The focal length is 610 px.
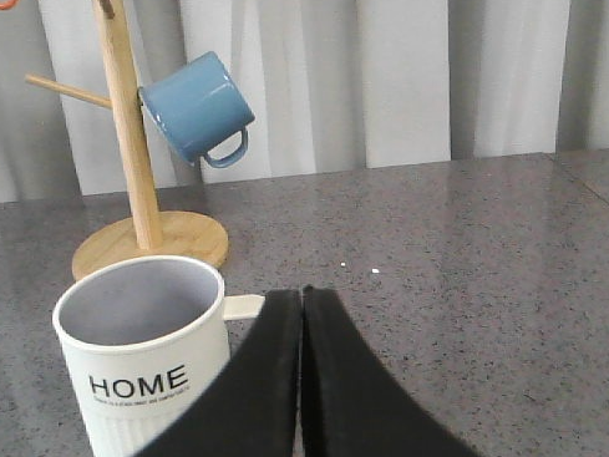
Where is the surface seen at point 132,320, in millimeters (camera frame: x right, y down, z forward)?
(-97, 51, 349)

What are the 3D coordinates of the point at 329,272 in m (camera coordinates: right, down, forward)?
(0.020, 0.035, 0.490)

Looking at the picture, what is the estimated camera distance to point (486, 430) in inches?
13.48

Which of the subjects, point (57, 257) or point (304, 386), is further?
point (57, 257)

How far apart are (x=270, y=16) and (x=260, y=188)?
175 mm

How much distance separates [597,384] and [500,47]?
14.41 inches

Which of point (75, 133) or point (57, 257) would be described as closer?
point (57, 257)

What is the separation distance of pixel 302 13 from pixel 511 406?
0.41m

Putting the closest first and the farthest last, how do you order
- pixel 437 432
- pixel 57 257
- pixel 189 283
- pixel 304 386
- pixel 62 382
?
pixel 437 432 < pixel 304 386 < pixel 189 283 < pixel 62 382 < pixel 57 257

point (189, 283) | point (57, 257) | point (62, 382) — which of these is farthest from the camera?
point (57, 257)

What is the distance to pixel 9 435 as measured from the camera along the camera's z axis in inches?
14.27

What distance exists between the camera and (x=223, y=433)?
0.230 ft

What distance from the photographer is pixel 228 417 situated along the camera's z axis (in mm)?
74

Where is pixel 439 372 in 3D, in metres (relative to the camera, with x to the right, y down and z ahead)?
(0.083, 0.088, 0.383)

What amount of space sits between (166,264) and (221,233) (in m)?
0.20

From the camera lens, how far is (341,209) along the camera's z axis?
586 mm

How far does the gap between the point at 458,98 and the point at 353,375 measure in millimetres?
602

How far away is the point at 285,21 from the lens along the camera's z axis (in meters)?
0.59

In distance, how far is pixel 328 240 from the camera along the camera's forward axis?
53.4 centimetres

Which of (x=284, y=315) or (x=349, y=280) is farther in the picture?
(x=349, y=280)

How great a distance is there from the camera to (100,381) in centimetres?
28.1

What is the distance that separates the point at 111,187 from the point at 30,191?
89mm

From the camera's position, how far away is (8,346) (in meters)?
0.43
